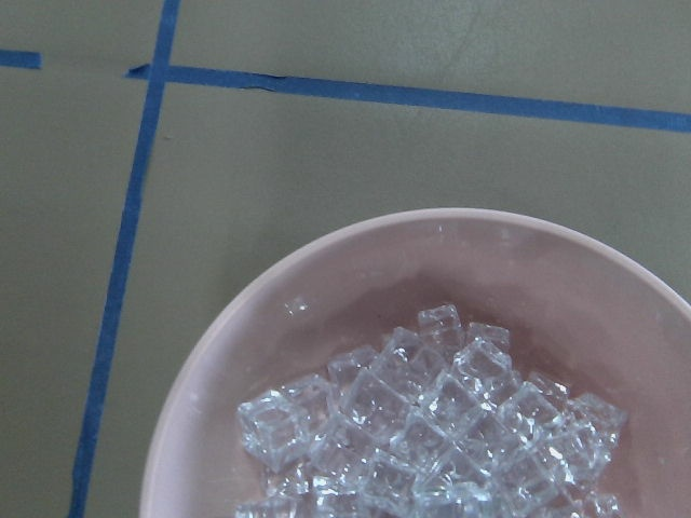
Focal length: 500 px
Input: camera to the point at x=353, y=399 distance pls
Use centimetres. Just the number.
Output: 21.5
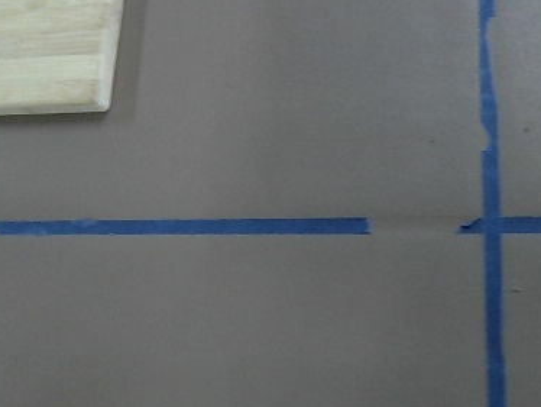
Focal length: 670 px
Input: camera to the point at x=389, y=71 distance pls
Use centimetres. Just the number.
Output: 42.4
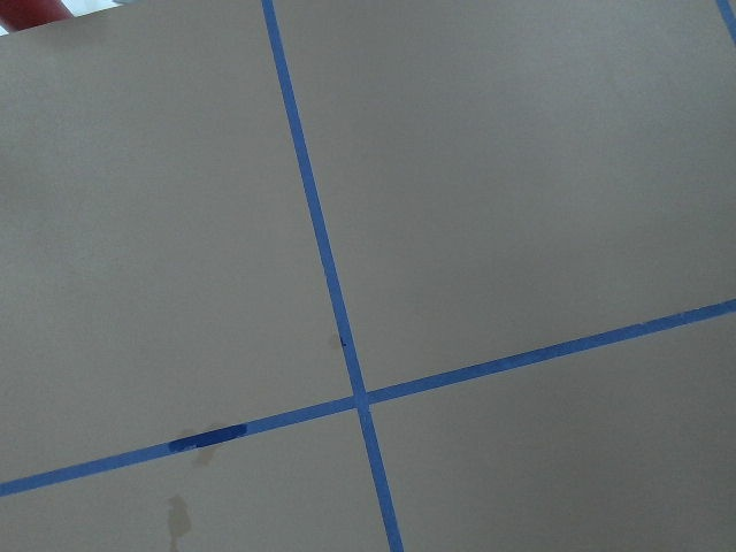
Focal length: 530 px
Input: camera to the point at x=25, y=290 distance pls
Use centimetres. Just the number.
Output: 44.4
